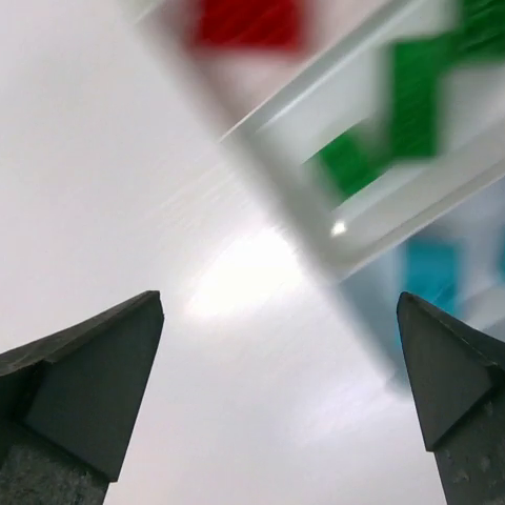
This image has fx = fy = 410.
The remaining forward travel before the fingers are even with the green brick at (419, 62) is 13.3 centimeters.
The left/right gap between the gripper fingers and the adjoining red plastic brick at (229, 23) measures 3.1 centimeters to the left.
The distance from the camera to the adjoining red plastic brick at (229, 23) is 22.6 centimeters.
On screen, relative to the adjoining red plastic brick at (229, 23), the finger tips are lower.
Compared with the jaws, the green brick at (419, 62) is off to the right.
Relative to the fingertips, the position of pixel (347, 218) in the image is higher.
